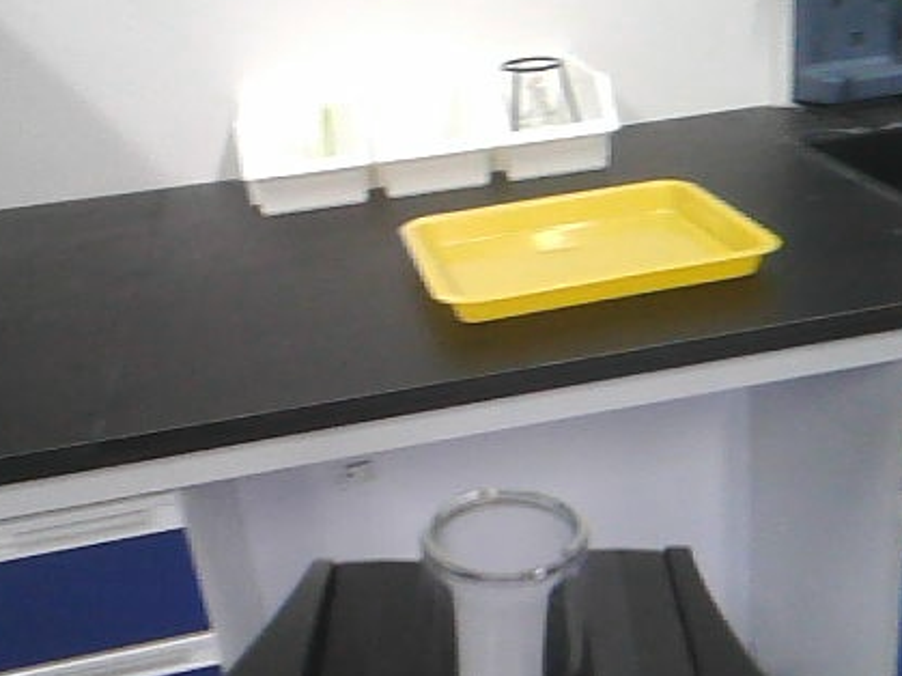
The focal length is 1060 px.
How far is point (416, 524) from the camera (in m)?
1.32
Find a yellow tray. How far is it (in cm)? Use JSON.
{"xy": [631, 240], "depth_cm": 112.7}
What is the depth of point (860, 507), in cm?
113.4
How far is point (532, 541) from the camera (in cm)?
11.7
